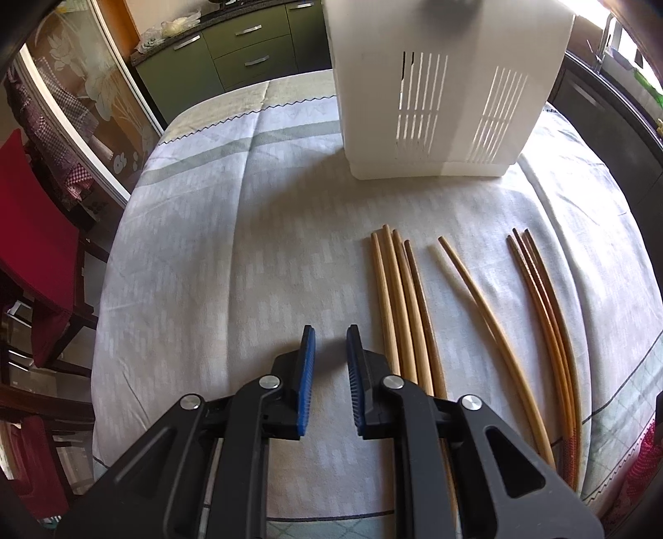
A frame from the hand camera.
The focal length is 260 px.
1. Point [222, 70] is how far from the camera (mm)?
1005 millimeters
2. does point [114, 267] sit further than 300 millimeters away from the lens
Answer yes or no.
No
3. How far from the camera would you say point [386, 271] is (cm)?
14.0 centimeters
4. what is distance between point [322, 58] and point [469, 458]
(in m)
1.796 meters
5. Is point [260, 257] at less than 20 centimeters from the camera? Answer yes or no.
Yes
